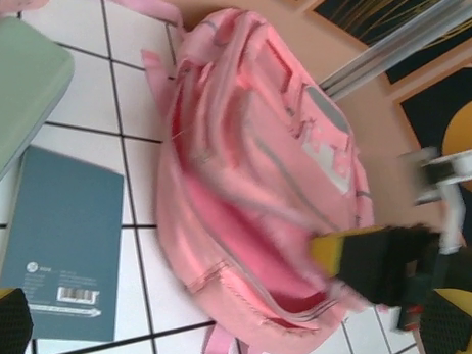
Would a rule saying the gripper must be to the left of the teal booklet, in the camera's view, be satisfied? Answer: no
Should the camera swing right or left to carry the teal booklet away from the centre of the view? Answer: right
